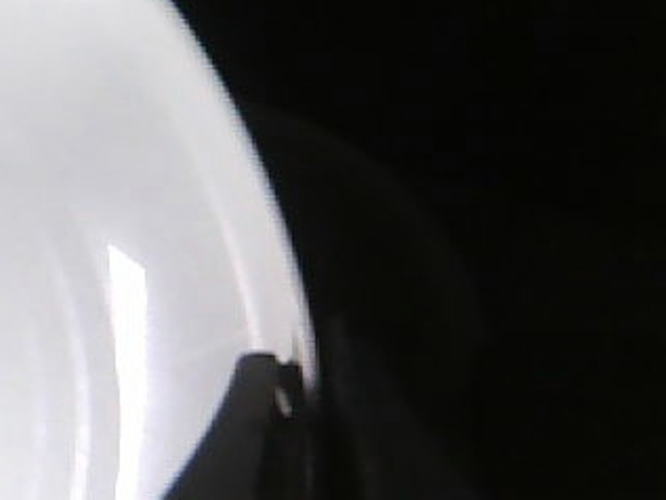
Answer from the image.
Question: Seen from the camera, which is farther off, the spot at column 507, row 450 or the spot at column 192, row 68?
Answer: The spot at column 507, row 450

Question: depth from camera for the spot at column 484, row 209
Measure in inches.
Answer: 8.1 inches

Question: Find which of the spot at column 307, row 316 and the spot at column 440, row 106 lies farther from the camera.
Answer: The spot at column 440, row 106

